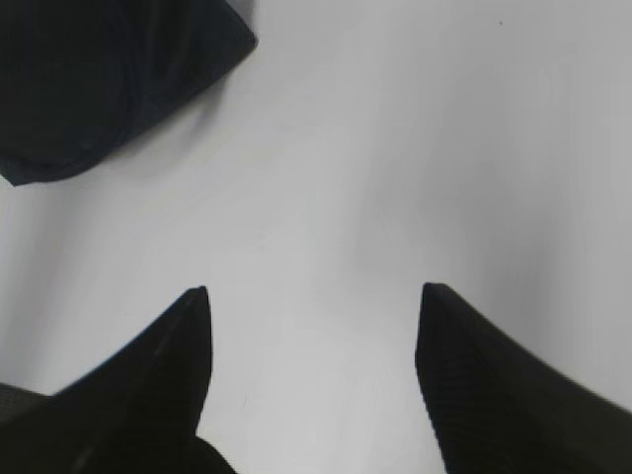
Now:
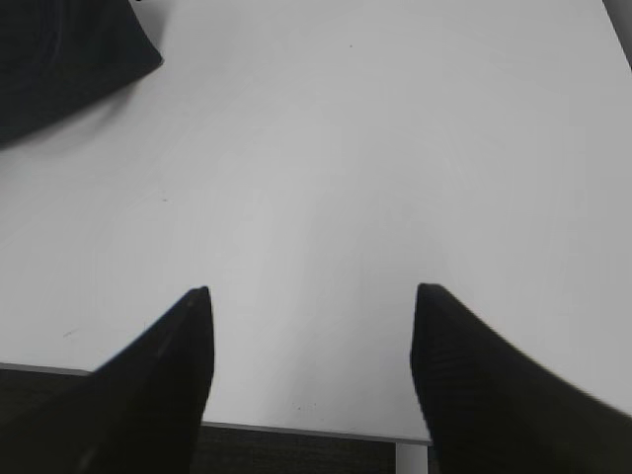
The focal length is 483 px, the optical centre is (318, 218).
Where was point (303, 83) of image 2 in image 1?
[428, 86]
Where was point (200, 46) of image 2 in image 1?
[303, 17]
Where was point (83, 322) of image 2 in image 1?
hidden
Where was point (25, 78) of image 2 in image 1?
[107, 116]
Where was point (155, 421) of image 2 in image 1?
on the gripper
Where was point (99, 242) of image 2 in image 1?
hidden
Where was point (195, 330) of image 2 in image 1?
on the gripper
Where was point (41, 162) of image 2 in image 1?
[135, 184]
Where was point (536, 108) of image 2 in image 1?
out of view
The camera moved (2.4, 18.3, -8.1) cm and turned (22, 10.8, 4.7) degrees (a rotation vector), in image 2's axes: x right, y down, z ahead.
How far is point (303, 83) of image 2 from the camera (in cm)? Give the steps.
In image 1: (428, 86)
Lens distortion: small
Corrected for the turn = (428, 86) rotated by (-22, -10.8, -4.7) degrees = (329, 272)
Disparity in y = 272 − 83 = 189 px
Pixels from centre = 272 − 218 = 54 px
Depth = (focal length × move down − pixels from centre × move ahead) ÷ disparity = (483 × 18.3 − 54 × (-8.1)) ÷ 189 = (8838.9 − (-437.4)) ÷ 189 = 9276.3 ÷ 189 = 49.1 cm
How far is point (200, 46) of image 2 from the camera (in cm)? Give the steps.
In image 1: (303, 17)
Lens distortion: small
Corrected for the turn = (303, 17) rotated by (-22, -10.8, -4.7) degrees = (206, 216)
Disparity in y = 216 − 46 = 170 px
Pixels from centre = 216 − 218 = -2 px
Depth = (focal length × move down − pixels from centre × move ahead) ÷ disparity = (483 × 18.3 − (-2) × (-8.1)) ÷ 170 = (8838.9 − 16.2) ÷ 170 = 8822.7 ÷ 170 = 51.9 cm
